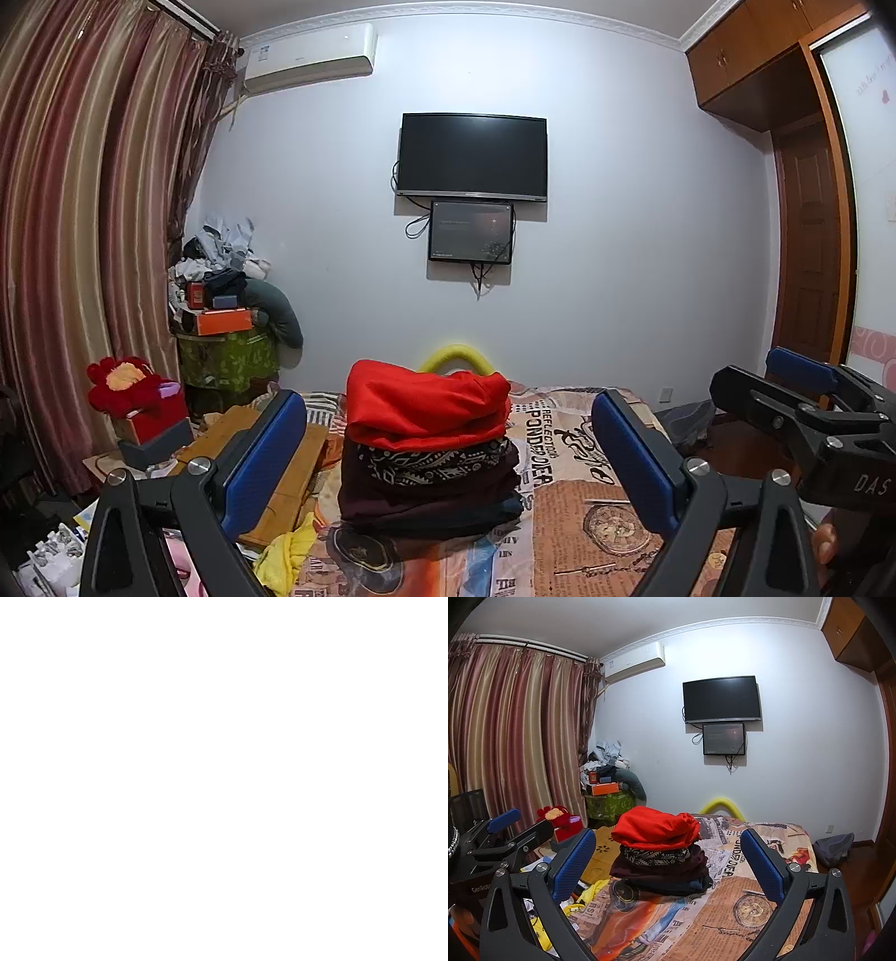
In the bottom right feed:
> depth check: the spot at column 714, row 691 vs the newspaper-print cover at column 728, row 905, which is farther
the spot at column 714, row 691
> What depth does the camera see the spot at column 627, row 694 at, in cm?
178.0 centimetres
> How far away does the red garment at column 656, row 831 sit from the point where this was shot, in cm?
41.0 centimetres
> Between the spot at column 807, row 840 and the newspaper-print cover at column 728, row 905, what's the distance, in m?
0.619 metres
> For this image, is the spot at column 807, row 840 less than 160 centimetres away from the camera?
yep
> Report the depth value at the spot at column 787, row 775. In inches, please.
49.3 inches
